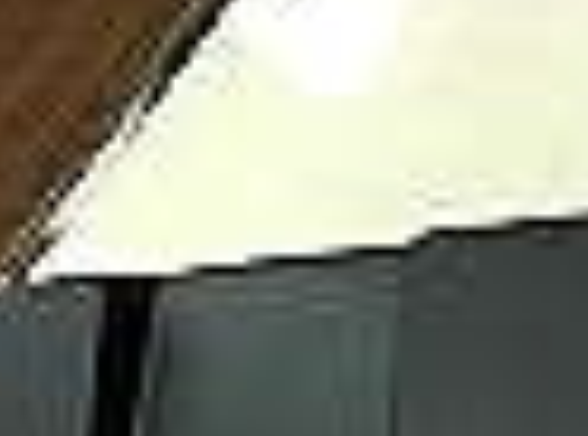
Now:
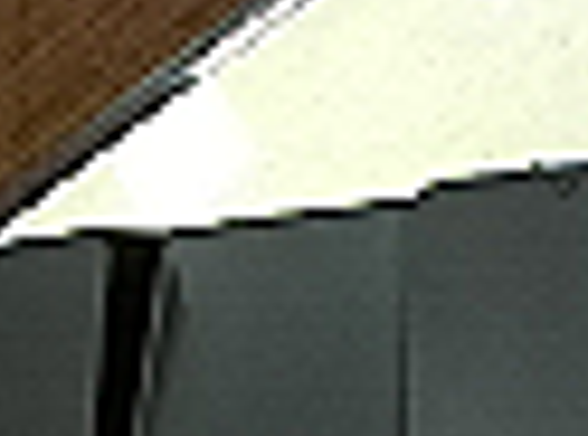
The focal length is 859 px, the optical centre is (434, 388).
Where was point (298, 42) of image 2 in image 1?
[151, 154]
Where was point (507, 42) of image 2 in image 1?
[337, 93]
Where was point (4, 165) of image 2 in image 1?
out of view
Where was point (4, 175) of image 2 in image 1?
out of view
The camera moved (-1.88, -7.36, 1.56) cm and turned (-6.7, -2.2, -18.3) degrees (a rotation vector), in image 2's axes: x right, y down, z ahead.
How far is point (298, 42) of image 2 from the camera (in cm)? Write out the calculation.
In image 1: (151, 154)
Lens distortion: small
With the camera's turn undone = (151, 154) rotated by (6.7, 2.2, 18.3) degrees = (281, -29)
Disparity in y = -29 - 42 = -71 px
Pixels from centre = -29 - 388 = -417 px
Depth = (focal length * move down - pixels from centre * move ahead) / disparity = (859 * (-7.36) - (-417) * 1.56) / (-71) = (-6322.24 - (-650.52)) / (-71) = -5671.72 / (-71) = 79.9 cm
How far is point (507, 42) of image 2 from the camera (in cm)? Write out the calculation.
In image 1: (337, 93)
Lens distortion: small
With the camera's turn undone = (337, 93) rotated by (6.7, 2.2, 18.3) degrees = (484, -34)
Disparity in y = -34 - 42 = -76 px
Pixels from centre = -34 - 388 = -422 px
Depth = (focal length * move down - pixels from centre * move ahead) / disparity = (859 * (-7.36) - (-422) * 1.56) / (-76) = (-6322.24 - (-658.32)) / (-76) = -5663.92 / (-76) = 74.5 cm
